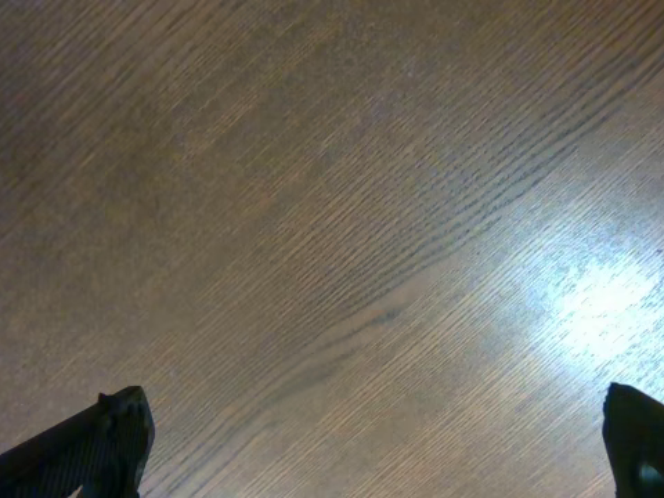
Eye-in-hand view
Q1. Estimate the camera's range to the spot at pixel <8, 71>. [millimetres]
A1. 220 mm.

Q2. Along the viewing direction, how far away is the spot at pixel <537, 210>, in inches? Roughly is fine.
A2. 10 in.

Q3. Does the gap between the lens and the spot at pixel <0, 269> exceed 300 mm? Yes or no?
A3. No.

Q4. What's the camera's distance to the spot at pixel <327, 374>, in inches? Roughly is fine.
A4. 10 in.

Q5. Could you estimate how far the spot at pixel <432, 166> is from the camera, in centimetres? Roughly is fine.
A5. 24 cm.

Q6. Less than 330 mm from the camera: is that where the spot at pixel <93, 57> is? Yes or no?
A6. Yes.

